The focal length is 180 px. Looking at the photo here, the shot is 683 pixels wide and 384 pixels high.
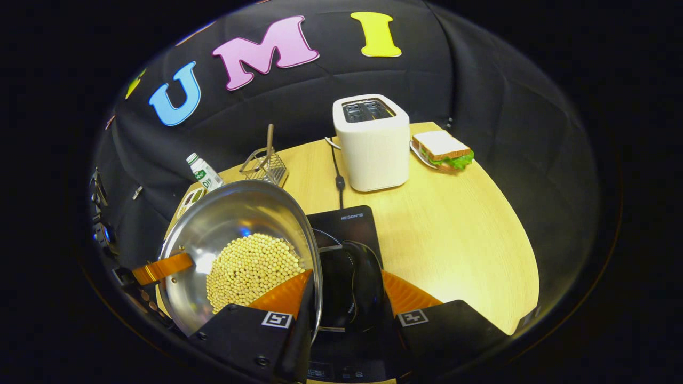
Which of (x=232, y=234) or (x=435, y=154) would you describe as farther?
(x=435, y=154)

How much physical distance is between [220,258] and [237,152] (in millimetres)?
652

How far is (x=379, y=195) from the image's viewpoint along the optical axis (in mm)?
345

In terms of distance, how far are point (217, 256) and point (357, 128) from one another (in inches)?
12.39

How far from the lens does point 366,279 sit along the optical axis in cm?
10.3

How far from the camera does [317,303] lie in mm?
87

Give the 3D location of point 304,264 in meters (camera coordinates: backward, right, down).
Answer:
(-0.179, -0.044, 0.088)

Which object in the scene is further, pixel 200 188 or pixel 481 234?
pixel 200 188

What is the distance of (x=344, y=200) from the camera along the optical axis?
356 mm

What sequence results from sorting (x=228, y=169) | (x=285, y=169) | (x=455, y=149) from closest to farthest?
(x=455, y=149) < (x=285, y=169) < (x=228, y=169)

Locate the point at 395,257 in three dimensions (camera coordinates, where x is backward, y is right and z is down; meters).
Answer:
(-0.252, 0.085, 0.111)

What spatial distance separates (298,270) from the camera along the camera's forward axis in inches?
6.98

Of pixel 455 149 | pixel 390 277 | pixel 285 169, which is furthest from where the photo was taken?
pixel 285 169

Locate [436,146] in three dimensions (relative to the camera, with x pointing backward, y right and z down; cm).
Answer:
(-32.9, 21.1, -12.9)

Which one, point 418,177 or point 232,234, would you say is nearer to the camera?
point 232,234

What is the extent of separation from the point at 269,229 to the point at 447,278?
10.99 inches

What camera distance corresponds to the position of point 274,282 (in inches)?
6.61

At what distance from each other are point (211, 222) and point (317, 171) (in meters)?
0.30

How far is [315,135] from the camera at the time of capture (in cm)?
68.7

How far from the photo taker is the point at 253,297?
152 mm

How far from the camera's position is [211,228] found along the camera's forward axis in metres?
0.20

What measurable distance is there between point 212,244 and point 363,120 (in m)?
0.33

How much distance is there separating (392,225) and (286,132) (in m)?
0.61
